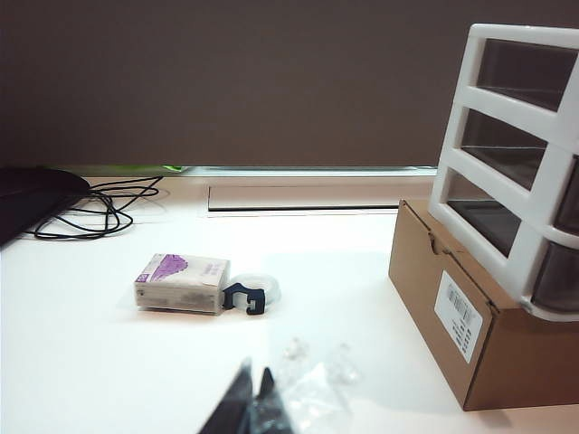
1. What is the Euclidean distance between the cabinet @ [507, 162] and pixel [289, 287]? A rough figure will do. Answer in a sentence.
My estimate is 0.22 m.
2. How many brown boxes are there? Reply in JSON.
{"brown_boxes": 1}
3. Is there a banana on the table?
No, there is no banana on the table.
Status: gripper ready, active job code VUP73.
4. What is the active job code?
It's VUP73.
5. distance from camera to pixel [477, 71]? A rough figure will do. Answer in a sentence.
That's 0.30 m.
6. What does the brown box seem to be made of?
It seems to be made of cardboard.
